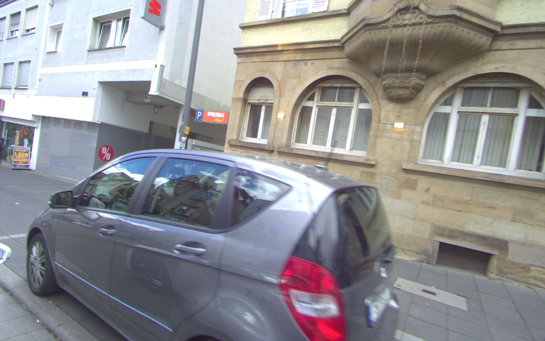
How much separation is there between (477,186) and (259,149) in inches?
188

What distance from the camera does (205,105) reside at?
11422mm

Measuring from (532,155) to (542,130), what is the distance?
481mm

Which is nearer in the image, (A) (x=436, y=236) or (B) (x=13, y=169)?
(A) (x=436, y=236)

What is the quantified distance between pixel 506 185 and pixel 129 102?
13256 mm

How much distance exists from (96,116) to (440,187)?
12.3m

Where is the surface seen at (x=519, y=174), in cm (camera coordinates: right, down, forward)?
(440, -6, 501)

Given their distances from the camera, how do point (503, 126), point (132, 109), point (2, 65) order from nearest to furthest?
1. point (503, 126)
2. point (132, 109)
3. point (2, 65)

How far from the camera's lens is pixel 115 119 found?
12176 mm

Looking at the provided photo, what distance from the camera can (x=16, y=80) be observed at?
51.6 ft

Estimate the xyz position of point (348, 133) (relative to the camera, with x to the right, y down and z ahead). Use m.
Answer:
(1.82, -1.04, 6.81)

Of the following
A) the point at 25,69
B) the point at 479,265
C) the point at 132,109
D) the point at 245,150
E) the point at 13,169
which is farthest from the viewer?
the point at 25,69

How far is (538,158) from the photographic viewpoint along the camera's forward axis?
207 inches

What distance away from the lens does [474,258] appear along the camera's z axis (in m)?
5.18

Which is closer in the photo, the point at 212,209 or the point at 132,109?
the point at 212,209

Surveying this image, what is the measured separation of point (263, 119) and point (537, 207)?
19.8 feet

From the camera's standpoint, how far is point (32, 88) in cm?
1451

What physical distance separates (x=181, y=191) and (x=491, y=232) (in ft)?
17.7

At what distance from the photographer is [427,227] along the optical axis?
540cm

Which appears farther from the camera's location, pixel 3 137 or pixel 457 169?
pixel 3 137

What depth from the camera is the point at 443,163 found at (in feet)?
18.4

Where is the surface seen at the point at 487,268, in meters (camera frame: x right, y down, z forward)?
(3.86, 1.57, 5.07)

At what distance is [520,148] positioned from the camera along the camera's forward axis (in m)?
5.03
